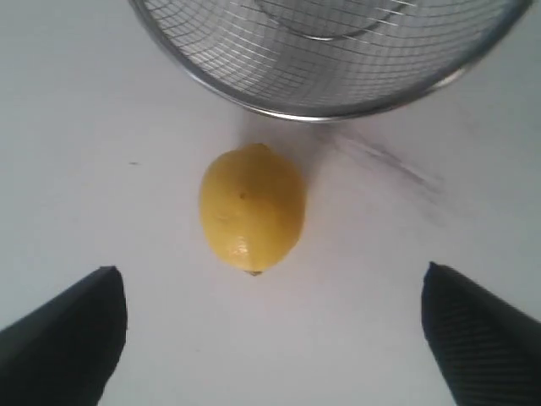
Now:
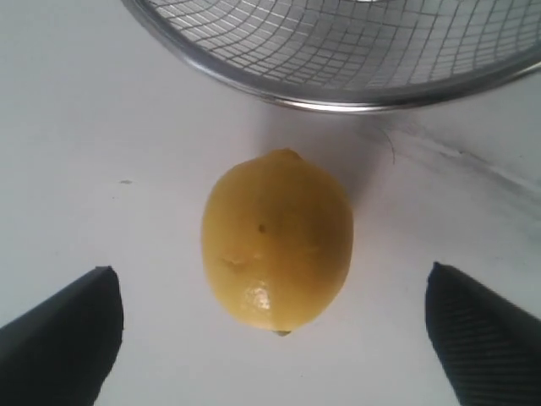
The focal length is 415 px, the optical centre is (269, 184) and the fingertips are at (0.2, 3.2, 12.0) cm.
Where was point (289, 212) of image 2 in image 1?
[261, 185]
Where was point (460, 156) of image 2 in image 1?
[381, 155]
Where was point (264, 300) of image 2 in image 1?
[243, 245]
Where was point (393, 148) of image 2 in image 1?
[336, 147]
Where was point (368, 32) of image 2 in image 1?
[318, 63]
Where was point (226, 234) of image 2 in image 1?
[216, 199]
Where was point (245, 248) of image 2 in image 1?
[230, 208]
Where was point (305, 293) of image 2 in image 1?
[273, 241]
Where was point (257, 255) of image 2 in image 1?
[238, 213]
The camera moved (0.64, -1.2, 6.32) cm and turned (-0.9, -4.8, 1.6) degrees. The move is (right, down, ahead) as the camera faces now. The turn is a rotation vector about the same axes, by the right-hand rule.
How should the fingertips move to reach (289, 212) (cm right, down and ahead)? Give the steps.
Same point in image 1: (261, 185)
Lens distortion: small
Corrected for the turn = (261, 185) rotated by (0.9, 4.8, -1.6) degrees = (296, 178)
Shift in y = 178 - 212 = -34 px
Pixels from centre = 178 - 184 = -6 px
Depth = (focal length · move down - pixels from centre · move ahead) / shift = (415 · (-1.2) - (-6) · 6.32) / (-34) = (-498 - (-37.92)) / (-34) = -460.08 / (-34) = 13.5 cm
Right of the camera = (x - centre x) · depth / focal length = (289 - 269) · 13.5 / 415 = 0.7 cm
Down from the camera = (y - centre y) · depth / focal length = (212 - 184) · 13.5 / 415 = 0.9 cm
From the fingertips = (right, down, depth) - fingertips = (0.7, 0.9, 13.5) - (0.2, 3.2, 12.0) = (0.5, -2.3, 1.5) cm
Would closing now pinch that exact spot? no
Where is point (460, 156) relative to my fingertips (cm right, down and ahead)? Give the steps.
Same point in image 1: (381, 155)
Lens distortion: small
Corrected for the turn = (381, 155) rotated by (0.9, 4.8, -1.6) degrees = (418, 144)
Shift in x = 418 - 460 = -42 px
Pixels from centre = 418 - 269 = 149 px
Depth = (focal length · move right - pixels from centre · move ahead) / shift = (415 · 0.64 - 149 · 6.32) / (-42) = (265.6 - 941.68) / (-42) = -676.08 / (-42) = 16.1 cm
Right of the camera = (x - centre x) · depth / focal length = (460 - 269) · 16.1 / 415 = 7.4 cm
Down from the camera = (y - centre y) · depth / focal length = (156 - 184) · 16.1 / 415 = -1.1 cm
From the fingertips = (right, down, depth) - fingertips = (7.4, -1.1, 16.1) - (0.2, 3.2, 12.0) = (7.2, -4.3, 4.1) cm
Would closing now pinch that exact spot? no
